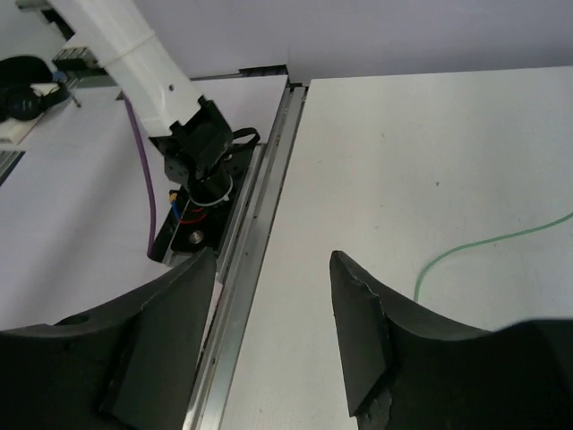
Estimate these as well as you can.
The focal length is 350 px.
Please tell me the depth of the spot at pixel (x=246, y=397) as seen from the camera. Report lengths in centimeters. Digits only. 34.7
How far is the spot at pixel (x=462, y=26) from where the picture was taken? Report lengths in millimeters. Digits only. 557
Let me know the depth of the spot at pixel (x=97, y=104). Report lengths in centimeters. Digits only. 74.7
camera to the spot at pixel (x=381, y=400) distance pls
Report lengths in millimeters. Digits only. 74
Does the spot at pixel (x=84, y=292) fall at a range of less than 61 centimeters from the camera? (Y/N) Y
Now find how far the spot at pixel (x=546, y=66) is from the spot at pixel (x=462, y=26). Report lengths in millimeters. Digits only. 161
